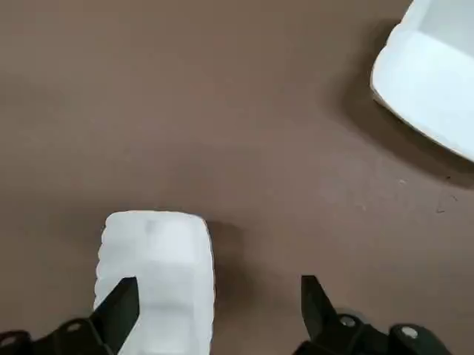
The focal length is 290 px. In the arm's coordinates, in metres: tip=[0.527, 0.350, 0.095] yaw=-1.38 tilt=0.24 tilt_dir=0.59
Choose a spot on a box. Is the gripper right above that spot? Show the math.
Box: pixel (433, 74)
Where the gripper would land: (238, 253)
Error right in the picture ≈ 0.166 m
Error up in the picture ≈ 0.147 m
Picture right, in the arm's axes = (cos(yaw), sin(yaw)) = (cos(-1.38), sin(-1.38)) = (0.190, -0.982)
Picture up, in the arm's axes = (-sin(yaw), cos(yaw)) = (0.982, 0.190)
Move = error right × picture right + error up × picture up = 0.166 × (0.190, -0.982) + 0.147 × (0.982, 0.190) = (0.176, -0.135) m
New position = tip + move = (0.527, 0.350) + (0.176, -0.135) = (0.703, 0.215) m
Length of the move = √(0.176² + (-0.135)²) = 0.222 m
Lined up (within 0.02 m)? 0.222 ≥ 0.02, so no
